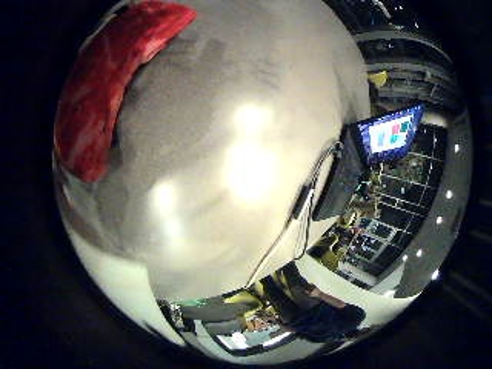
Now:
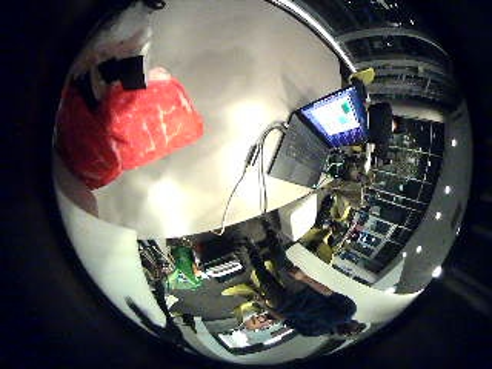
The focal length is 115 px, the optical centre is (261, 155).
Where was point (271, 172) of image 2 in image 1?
[317, 215]
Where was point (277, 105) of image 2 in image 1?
[332, 115]
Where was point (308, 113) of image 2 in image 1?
[364, 129]
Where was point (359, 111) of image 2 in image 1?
[411, 132]
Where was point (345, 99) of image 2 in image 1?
[407, 119]
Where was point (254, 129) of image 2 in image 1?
[307, 158]
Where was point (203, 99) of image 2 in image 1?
[216, 93]
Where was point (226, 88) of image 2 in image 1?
[268, 74]
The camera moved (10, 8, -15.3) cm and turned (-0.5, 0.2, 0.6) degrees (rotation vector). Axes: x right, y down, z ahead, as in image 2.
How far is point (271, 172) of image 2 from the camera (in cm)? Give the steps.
Same point in image 1: (317, 215)
Lens distortion: too large to triangulate
Depth by eye ≈ 38.7 cm
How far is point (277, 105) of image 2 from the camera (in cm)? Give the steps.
Same point in image 1: (332, 115)
Lens distortion: too large to triangulate
Depth by eye ≈ 37.3 cm
